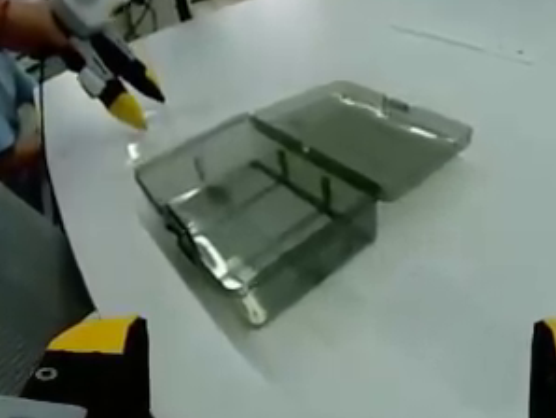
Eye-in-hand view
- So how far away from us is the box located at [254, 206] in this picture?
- 32.4 centimeters
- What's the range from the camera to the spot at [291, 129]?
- 34.9 centimeters
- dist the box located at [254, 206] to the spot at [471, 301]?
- 18.2 centimeters
